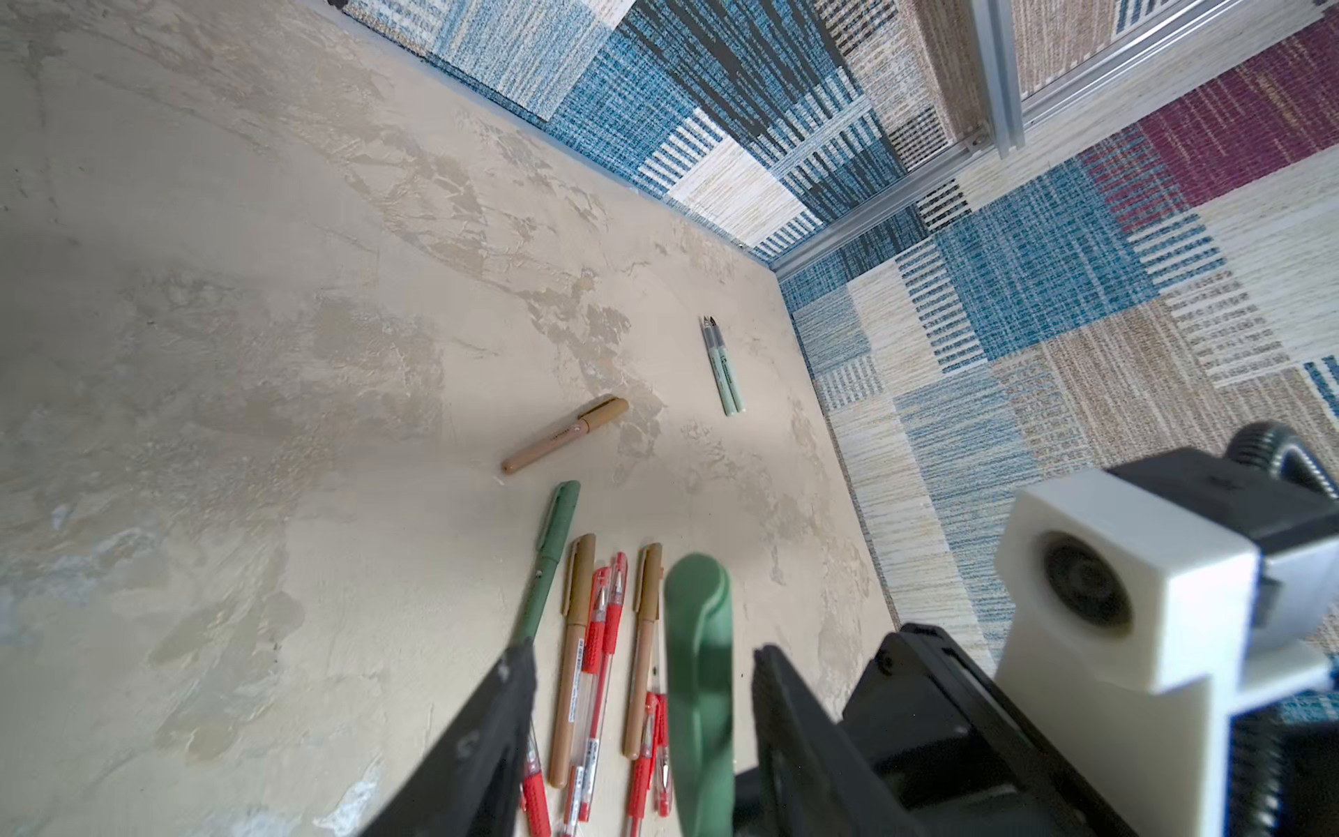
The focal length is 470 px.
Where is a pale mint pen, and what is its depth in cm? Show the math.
Position in the image: (727, 367)
Edges: (713, 317), (741, 412)
Size in pixels = sqrt((741 - 713)^2 + (412 - 317)^2) = 99 px
True size ≈ 12.2 cm
Depth = focal length * true size / size in pixels = 470 * 12.2 / 99 = 57.9 cm
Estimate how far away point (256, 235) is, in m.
0.257
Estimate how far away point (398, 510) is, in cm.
26.2
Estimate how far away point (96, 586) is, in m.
0.176
